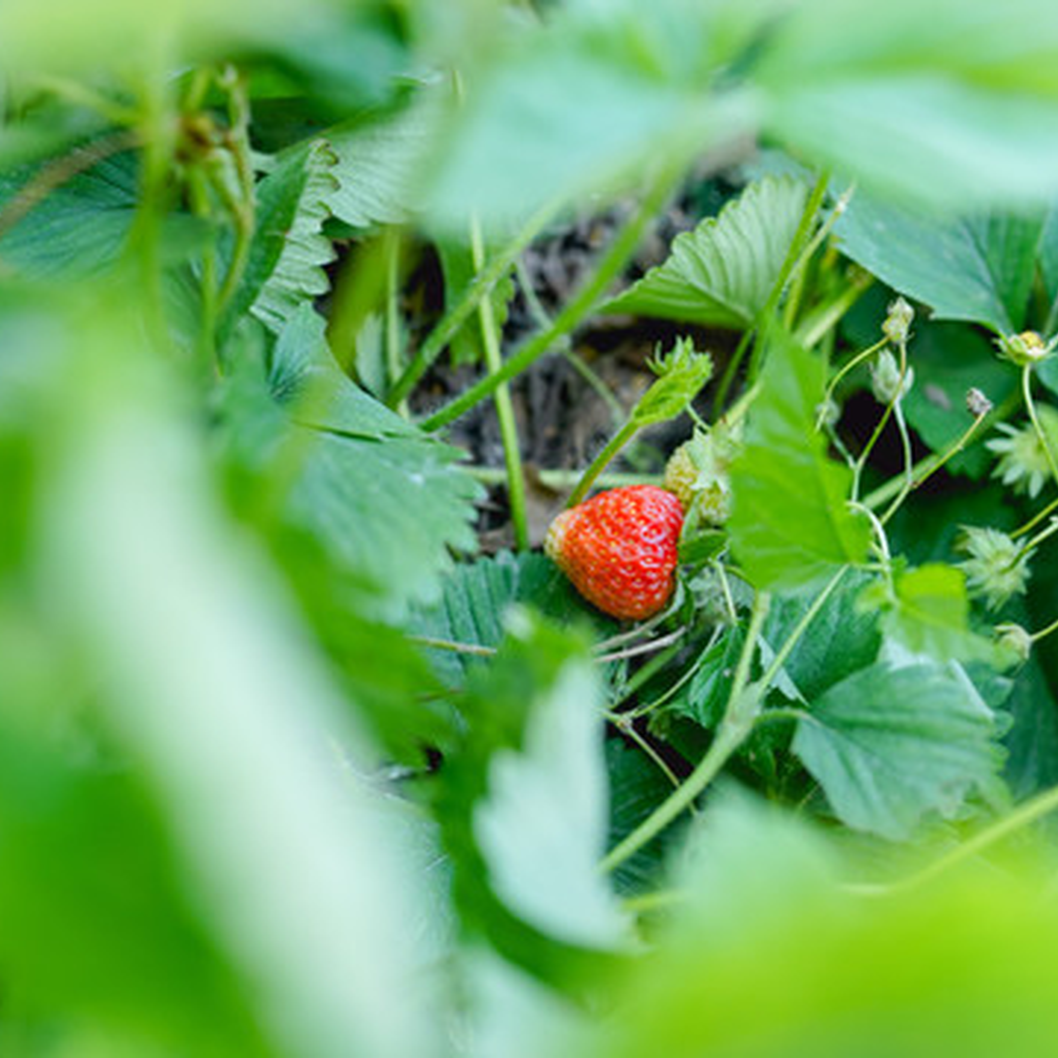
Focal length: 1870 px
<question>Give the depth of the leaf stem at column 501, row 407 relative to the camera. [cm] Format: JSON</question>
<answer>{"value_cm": 40.9}</answer>
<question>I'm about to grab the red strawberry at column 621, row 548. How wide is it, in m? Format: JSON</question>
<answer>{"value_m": 0.026}</answer>
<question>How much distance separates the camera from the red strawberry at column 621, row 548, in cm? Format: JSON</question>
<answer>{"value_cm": 36.9}</answer>
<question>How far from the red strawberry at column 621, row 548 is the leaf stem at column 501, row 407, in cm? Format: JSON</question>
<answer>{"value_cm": 5.7}</answer>
